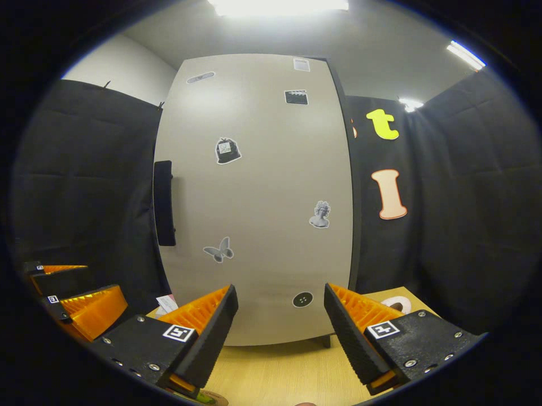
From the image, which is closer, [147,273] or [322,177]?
[322,177]

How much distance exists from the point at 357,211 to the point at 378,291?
26.50 inches

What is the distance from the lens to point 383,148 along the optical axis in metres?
0.773

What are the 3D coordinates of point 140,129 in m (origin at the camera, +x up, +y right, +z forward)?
(0.538, -0.841, 0.832)

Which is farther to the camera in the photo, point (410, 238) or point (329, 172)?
point (410, 238)

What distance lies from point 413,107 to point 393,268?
1078mm

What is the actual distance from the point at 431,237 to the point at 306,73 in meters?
0.911

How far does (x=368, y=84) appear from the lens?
0.931 metres

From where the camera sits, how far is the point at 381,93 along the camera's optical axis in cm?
88.5

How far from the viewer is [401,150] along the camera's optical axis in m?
0.747

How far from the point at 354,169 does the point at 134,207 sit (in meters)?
0.976

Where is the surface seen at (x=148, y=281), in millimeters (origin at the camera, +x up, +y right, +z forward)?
(-444, -631, 680)

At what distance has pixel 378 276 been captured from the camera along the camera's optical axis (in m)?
0.684

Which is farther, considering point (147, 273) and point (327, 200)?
point (147, 273)

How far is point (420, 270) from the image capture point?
612 millimetres

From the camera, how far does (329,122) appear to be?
244 millimetres

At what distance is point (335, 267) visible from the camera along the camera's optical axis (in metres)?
0.245
